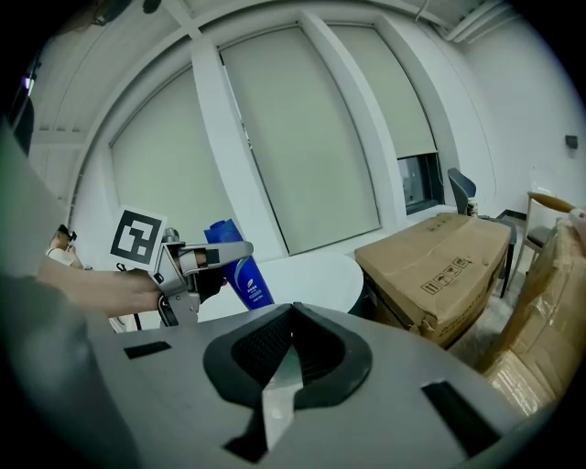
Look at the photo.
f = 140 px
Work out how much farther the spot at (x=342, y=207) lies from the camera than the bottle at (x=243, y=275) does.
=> approximately 78.3 cm
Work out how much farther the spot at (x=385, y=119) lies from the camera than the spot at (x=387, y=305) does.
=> approximately 40.7 cm
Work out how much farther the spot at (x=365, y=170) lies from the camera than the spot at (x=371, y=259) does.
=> approximately 38.1 cm
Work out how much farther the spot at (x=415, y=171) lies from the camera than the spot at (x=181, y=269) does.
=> approximately 89.1 cm
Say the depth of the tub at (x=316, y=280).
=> approximately 72.1 cm
